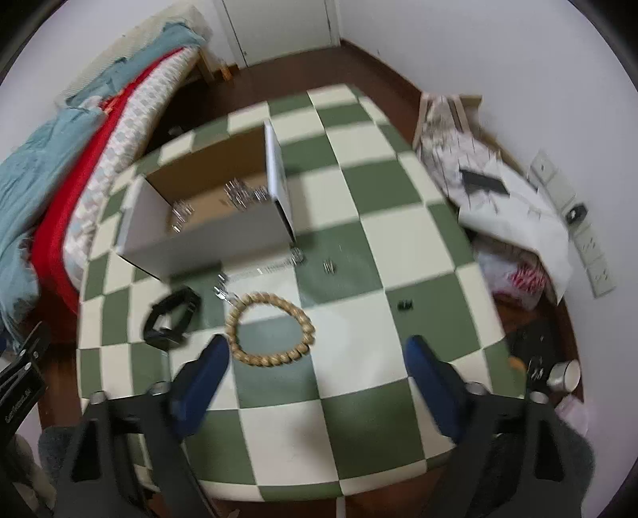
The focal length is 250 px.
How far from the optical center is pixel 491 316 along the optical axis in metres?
0.187

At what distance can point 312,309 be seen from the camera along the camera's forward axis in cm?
21.6

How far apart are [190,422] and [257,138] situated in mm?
271

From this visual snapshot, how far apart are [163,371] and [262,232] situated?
18.4 cm

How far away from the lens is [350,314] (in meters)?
0.210

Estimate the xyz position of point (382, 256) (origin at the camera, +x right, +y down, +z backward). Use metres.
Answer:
(0.061, -0.014, -0.226)

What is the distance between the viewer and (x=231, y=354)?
20.9cm

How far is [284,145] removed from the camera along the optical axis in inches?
12.16

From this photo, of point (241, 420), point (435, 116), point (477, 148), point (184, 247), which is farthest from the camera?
point (477, 148)

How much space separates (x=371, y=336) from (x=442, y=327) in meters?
0.064

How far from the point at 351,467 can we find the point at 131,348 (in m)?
0.272

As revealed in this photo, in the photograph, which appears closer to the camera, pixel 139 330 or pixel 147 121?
pixel 139 330

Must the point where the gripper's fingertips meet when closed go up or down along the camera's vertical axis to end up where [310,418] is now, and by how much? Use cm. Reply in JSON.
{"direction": "down", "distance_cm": 8.7}

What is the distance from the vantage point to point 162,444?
0.044 meters

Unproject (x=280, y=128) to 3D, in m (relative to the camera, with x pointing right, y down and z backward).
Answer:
(-0.056, -0.217, -0.327)

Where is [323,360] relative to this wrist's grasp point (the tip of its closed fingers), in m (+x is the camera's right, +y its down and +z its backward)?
(0.004, 0.039, -0.068)

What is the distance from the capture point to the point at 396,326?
0.199m

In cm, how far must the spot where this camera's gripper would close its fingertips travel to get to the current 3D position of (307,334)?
7.7

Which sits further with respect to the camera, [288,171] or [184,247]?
[288,171]

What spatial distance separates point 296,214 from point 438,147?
0.555 m

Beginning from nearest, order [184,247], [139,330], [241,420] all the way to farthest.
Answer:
[241,420] → [184,247] → [139,330]

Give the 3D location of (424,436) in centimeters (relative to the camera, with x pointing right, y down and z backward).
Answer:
(9.0, 13.9, -15.8)

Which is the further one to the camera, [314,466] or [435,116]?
[435,116]

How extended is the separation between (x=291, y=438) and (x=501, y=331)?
21.4 cm

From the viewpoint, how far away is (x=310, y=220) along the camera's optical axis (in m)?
0.252

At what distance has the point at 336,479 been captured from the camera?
0.153 meters

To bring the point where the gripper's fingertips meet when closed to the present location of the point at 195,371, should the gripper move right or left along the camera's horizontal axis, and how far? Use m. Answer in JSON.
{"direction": "left", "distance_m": 0.046}
